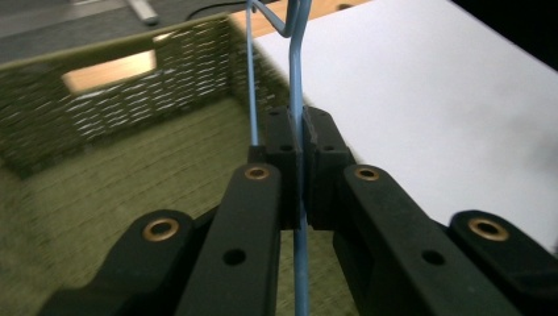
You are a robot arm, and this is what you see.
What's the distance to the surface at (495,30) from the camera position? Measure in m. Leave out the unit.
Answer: 0.728
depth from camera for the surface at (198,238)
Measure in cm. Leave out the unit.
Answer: 6.5
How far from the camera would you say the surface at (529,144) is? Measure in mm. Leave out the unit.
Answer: 456
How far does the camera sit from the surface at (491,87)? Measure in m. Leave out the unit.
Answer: 0.518
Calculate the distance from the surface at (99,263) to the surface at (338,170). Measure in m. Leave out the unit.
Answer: 0.266
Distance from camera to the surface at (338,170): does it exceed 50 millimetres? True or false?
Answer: True.
